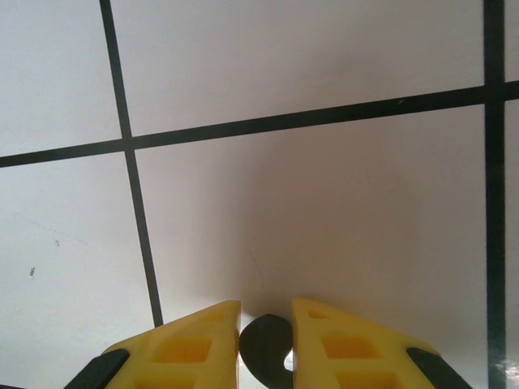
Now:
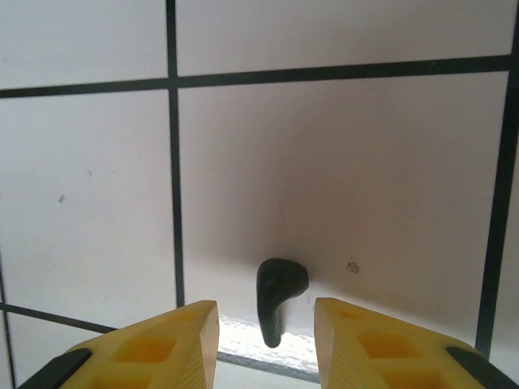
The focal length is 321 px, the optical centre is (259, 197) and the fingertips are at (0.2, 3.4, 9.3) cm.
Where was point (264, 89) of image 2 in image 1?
[221, 143]
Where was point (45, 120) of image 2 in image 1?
[4, 191]
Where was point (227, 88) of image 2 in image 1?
[183, 145]
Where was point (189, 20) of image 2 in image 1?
[135, 77]
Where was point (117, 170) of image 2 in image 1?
[85, 238]
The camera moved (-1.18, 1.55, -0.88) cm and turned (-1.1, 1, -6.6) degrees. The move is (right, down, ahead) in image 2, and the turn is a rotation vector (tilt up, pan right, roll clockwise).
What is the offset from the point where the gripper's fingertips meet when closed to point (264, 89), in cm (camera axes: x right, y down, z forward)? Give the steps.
In image 1: (221, 143)
Lens distortion: small
Corrected for the turn = (221, 143) rotated by (1.1, -1, 6.6) degrees = (222, 132)
Disparity in y = 132 - 89 = 43 px
Pixels from centre = 132 - 197 = -65 px
Depth = (focal length · move down - pixels from centre · move ahead) / disparity = (321 · 1.55 - (-65) · (-0.88)) / 43 = (497.55 - 57.2) / 43 = 440.35 / 43 = 10.2 cm
Right of the camera = (x - centre x) · depth / focal length = (264 - 259) · 10.2 / 321 = 0.2 cm
Down from the camera = (y - centre y) · depth / focal length = (89 - 197) · 10.2 / 321 = -3.4 cm
From the fingertips = (right, down, depth) - fingertips = (0.2, -3.4, 10.2) - (0.2, 3.4, 9.3) = (0.0, -6.8, 0.9) cm
Would closing now pinch that exact spot? no
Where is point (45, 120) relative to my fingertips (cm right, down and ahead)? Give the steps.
In image 1: (4, 191)
Lens distortion: small
Corrected for the turn = (4, 191) rotated by (1.1, -1, 6.6) degrees = (-3, 155)
Disparity in x = -3 - 45 = -48 px
Pixels from centre = -3 - 259 = -262 px
Depth = (focal length · move right - pixels from centre · move ahead) / disparity = (321 · (-1.18) - (-262) · (-0.88)) / (-48) = (-378.78 - 230.56) / (-48) = -609.34 / (-48) = 12.7 cm
Right of the camera = (x - centre x) · depth / focal length = (45 - 259) · 12.7 / 321 = -8.5 cm
Down from the camera = (y - centre y) · depth / focal length = (120 - 197) · 12.7 / 321 = -3.0 cm
From the fingertips = (right, down, depth) - fingertips = (-8.5, -3.0, 12.7) - (0.2, 3.4, 9.3) = (-8.7, -6.4, 3.4) cm
Would closing now pinch that exact spot? no
